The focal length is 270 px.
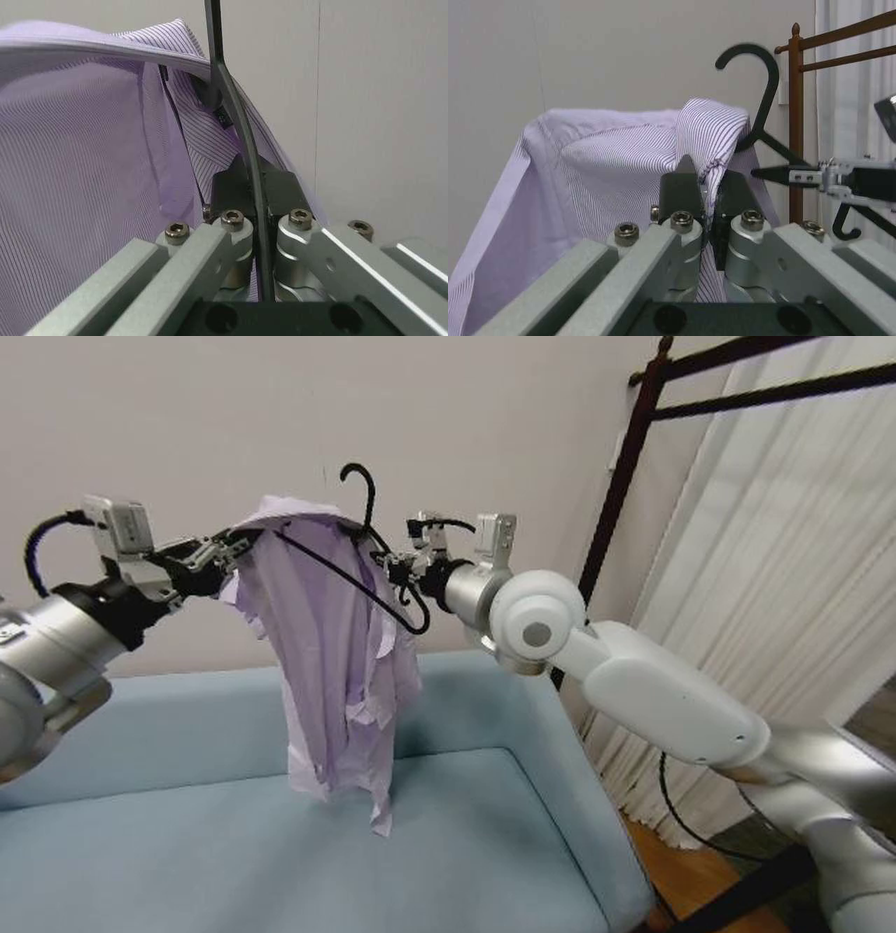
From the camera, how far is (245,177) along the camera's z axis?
15.7 centimetres

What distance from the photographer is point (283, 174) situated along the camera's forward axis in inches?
6.20

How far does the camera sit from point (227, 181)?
0.154m
